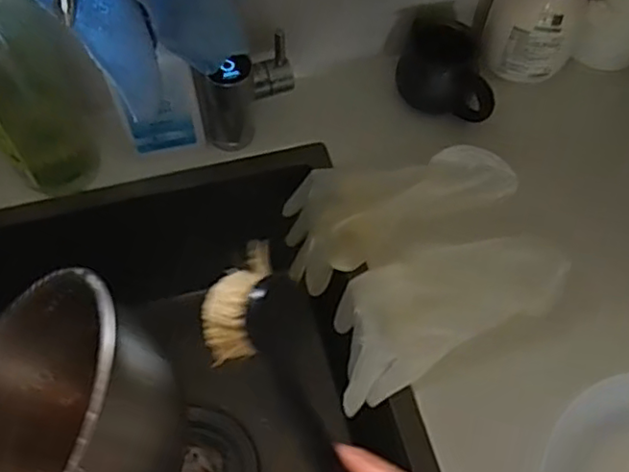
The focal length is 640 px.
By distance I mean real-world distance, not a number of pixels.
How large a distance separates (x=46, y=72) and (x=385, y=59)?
0.325 metres

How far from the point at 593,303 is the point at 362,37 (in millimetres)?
330

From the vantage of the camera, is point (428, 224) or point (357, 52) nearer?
point (428, 224)

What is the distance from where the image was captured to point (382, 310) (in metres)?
0.519

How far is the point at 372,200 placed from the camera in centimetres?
57.5

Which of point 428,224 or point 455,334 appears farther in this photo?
point 428,224

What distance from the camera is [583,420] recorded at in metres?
0.454

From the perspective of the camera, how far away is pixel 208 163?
2.027 feet

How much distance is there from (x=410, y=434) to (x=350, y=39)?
37.5cm

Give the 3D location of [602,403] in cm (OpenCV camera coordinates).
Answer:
(20.1, 11.7, 45.9)

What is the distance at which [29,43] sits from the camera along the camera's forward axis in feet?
1.752

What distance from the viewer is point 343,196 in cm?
58.4

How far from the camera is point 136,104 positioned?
39.2 cm

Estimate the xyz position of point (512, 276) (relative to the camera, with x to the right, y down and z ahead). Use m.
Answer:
(0.159, 0.032, 0.524)

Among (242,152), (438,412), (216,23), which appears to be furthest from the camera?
(242,152)

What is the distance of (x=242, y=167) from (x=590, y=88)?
383mm

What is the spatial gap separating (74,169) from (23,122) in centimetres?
5.9

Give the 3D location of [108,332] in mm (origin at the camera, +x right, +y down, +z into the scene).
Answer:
(-126, 59, 392)

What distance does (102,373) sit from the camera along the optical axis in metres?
0.372

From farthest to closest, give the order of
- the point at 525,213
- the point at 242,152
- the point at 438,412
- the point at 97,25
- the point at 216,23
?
the point at 242,152 → the point at 525,213 → the point at 438,412 → the point at 216,23 → the point at 97,25

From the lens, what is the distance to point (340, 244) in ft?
1.844

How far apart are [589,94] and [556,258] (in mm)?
245
